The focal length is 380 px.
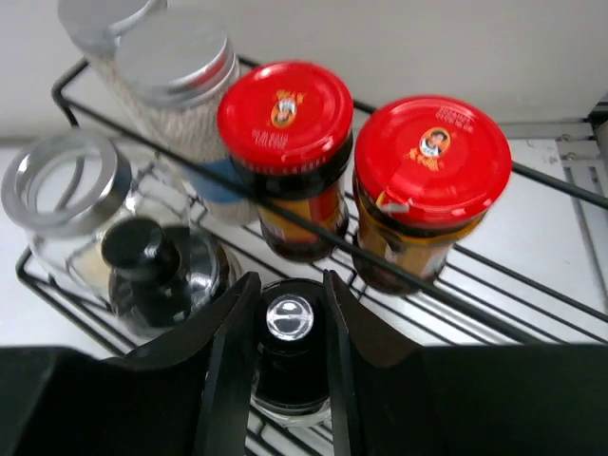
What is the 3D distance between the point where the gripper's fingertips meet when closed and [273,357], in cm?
3.5

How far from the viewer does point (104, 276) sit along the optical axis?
0.257 meters

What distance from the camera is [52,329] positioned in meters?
0.434

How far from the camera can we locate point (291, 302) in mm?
126

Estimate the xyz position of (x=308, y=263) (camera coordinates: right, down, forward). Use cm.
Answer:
(0.2, 2.4, 27.7)

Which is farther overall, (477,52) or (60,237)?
(477,52)

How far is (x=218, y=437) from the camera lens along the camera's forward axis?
0.072 metres

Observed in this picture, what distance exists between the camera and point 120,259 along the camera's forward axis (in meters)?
0.148

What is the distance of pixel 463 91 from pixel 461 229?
0.380 meters

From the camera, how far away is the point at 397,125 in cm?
16.8

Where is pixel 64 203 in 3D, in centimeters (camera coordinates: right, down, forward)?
(-14.1, -1.6, 21.6)

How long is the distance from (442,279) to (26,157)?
384 millimetres

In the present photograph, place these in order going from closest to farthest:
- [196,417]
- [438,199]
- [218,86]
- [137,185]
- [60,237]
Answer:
[196,417] < [438,199] < [218,86] < [60,237] < [137,185]

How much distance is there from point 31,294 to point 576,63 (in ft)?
2.294

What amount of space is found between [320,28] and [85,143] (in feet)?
0.915

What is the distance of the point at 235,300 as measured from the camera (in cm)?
11.0

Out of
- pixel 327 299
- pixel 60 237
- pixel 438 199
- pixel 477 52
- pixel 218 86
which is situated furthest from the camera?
pixel 477 52

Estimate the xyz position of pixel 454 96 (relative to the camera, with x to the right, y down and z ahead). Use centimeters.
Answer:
(19.2, -17.3, 48.2)

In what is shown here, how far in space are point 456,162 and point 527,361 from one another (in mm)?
138

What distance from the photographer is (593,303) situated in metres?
0.394

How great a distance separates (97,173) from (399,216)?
0.177 metres

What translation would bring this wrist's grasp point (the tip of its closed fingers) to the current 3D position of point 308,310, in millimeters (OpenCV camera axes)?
(6, 7, -25)

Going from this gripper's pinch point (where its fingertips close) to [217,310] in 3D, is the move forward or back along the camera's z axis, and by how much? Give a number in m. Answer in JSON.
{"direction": "back", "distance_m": 0.047}

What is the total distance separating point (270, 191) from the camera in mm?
190

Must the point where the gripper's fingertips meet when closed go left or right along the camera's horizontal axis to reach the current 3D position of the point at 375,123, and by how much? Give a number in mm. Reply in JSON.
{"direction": "right", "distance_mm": 37}

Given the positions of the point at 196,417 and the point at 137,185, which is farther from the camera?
the point at 137,185

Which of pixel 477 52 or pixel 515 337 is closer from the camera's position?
pixel 515 337
